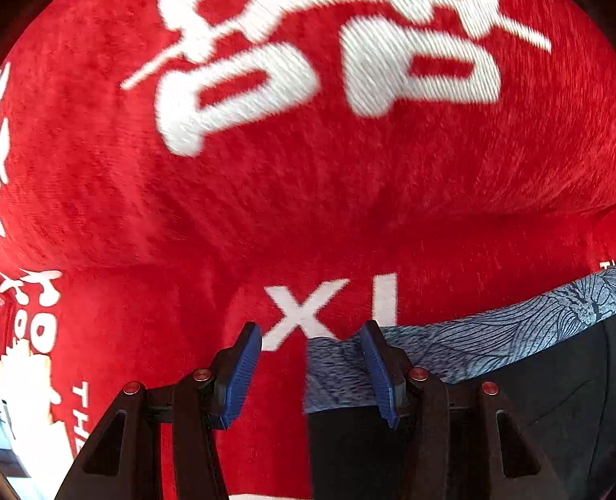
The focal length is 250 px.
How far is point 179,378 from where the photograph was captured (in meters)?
0.156

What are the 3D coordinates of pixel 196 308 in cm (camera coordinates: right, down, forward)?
(-8.9, 4.6, 18.0)

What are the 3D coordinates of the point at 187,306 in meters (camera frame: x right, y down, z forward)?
(-0.098, 0.045, 0.180)

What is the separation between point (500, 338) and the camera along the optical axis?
0.289ft

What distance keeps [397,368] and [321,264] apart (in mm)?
95

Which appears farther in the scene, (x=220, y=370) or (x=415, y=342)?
(x=415, y=342)

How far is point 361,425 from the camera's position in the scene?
0.086m

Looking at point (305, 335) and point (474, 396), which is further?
point (305, 335)

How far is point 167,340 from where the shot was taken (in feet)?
0.554

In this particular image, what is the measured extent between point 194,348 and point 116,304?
0.327 ft

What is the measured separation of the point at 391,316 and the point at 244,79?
0.144 metres

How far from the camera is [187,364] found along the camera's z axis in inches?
6.38

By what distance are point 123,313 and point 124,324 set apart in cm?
1.1

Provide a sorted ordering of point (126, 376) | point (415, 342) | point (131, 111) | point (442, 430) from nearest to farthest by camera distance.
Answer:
point (442, 430) < point (131, 111) < point (415, 342) < point (126, 376)

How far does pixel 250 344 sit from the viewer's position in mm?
99

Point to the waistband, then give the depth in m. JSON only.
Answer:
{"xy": [509, 330], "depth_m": 0.088}

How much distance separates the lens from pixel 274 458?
118 millimetres

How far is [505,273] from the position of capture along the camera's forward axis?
0.133m

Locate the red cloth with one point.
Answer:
(309, 210)
